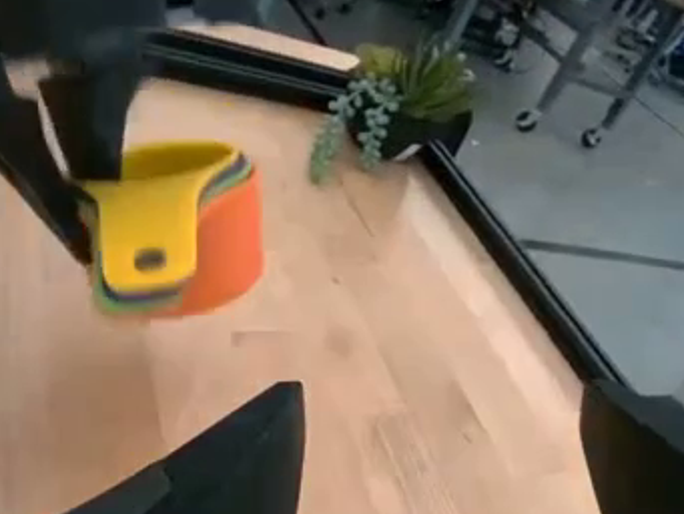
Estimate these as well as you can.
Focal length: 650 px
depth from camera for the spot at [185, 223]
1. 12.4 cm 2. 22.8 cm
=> 2
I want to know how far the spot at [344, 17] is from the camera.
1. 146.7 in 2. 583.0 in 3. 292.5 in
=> 1
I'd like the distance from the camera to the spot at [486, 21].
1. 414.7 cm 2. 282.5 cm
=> 1
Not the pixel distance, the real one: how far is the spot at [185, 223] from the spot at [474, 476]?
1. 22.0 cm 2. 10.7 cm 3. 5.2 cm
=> 1
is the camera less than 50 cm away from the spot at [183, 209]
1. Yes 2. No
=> 1
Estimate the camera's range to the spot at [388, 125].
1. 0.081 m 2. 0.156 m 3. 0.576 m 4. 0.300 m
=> 3
